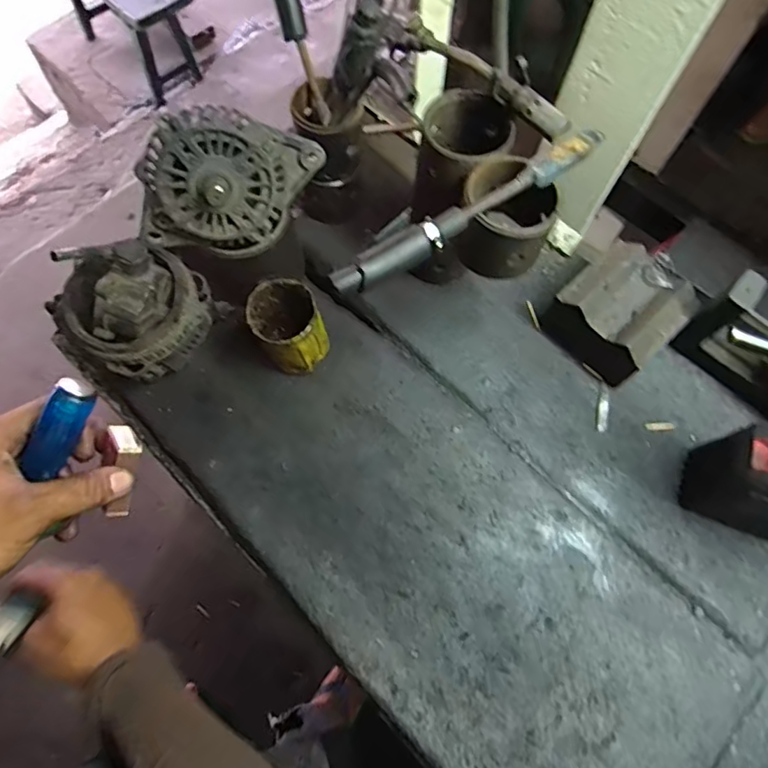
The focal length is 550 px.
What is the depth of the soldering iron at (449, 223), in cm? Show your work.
Opposite edges: (335, 292), (598, 135)
Physical span across the line of sight ~ 26.3 cm
Span in pixels = sqrt((598 - 335)**2 + (292 - 135)**2) = 306 px
Depth = focal length * physical span / span in pixels = 550 * 26.3 / 306 = 47.3 cm
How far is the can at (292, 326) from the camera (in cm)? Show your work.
Opposite edges: (268, 280), (305, 374)
Physical span across the line of sight ~ 11.6 cm
Span in pixels = sqrt((305 - 268)**2 + (374 - 280)**2) = 101 px
Depth = focal length * physical span / span in pixels = 550 * 11.6 / 101 = 63.2 cm
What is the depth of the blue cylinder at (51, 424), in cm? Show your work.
Opposite edges: (82, 382), (32, 483)
Physical span across the line of sight ~ 7.3 cm
Span in pixels = sqrt((82 - 32)**2 + (483 - 382)**2) = 113 px
Depth = focal length * physical span / span in pixels = 550 * 7.3 / 113 = 35.5 cm
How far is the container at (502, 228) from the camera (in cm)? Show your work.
Opposite edges: (505, 155), (505, 280)
Physical span across the line of sight ~ 11.6 cm
Span in pixels = 280 - 155 = 125 px
Depth = focal length * physical span / span in pixels = 550 * 11.6 / 125 = 51.0 cm
